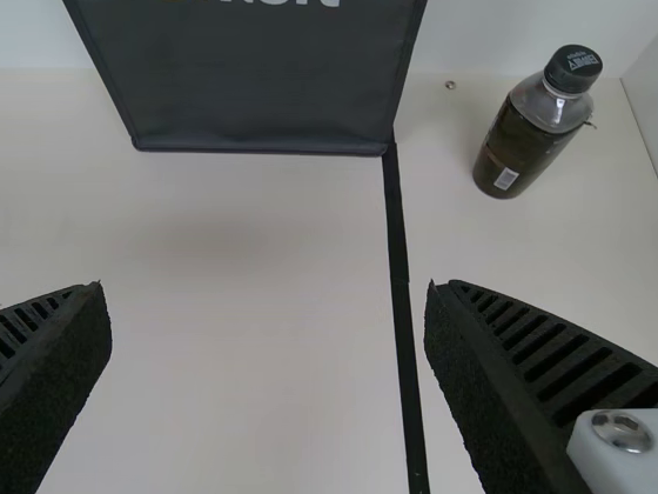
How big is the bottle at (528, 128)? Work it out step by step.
Actual span ≈ 16.4 cm
Endpoints: (479, 186), (595, 53)
Span in pixels = √((595 − 479)² + (186 − 53)²) = 176 px
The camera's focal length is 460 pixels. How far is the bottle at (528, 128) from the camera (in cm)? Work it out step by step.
Depth = focal length × actual span ÷ span in pixels = 460 × 16.4 ÷ 176 = 42.9 cm
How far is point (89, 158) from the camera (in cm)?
53.6
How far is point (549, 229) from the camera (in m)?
0.498
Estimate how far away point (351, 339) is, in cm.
44.4
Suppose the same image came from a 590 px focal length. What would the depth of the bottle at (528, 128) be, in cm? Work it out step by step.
Depth = focal length × actual span ÷ span in pixels = 590 × 16.4 ÷ 176 = 55.0 cm
